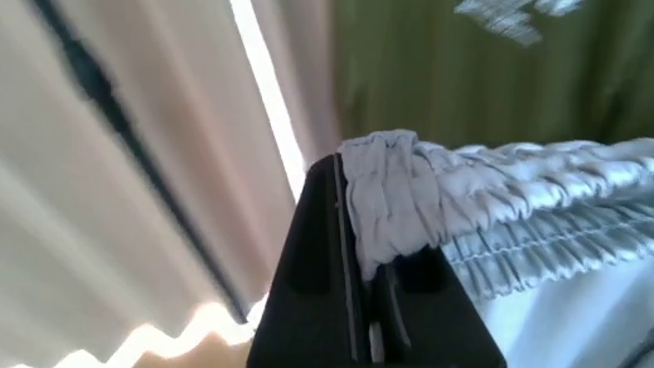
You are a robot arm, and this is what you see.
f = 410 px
The depth at pixel column 214, row 361 is 981 mm.
Pixel column 287, row 124 lies at roughly 648 mm from the camera.
The real-world distance between pixel column 101, row 197 and pixel column 287, row 124 is approximately 338 mm.
Comparing pixel column 269, row 246 and pixel column 610, row 101, the more distant object is pixel column 269, row 246.
Seen from the camera, pixel column 101, row 197 lies further off than pixel column 10, row 111 by about 144 mm.
From the viewpoint of this photo, pixel column 6, row 135 is 546 mm away.
Going straight from pixel column 10, row 111 to pixel column 214, row 361 covers 703 mm.
